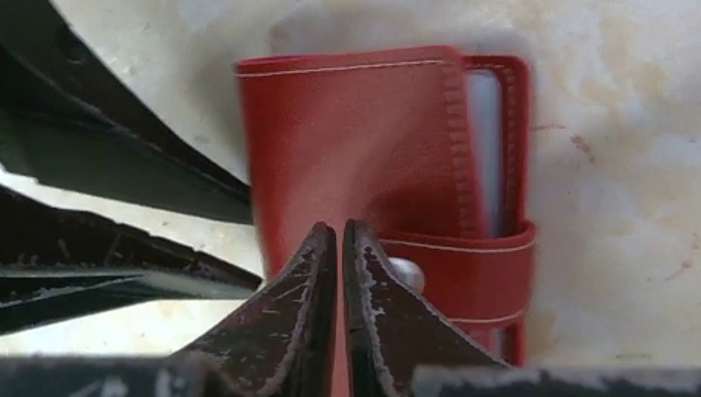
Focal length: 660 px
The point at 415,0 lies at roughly 0.168 m from the camera.
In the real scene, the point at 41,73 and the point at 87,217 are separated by 0.033 m, point to point.
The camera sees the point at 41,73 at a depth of 0.137 m.
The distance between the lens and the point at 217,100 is 0.205 m.
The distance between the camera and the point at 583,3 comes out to 0.150 m.
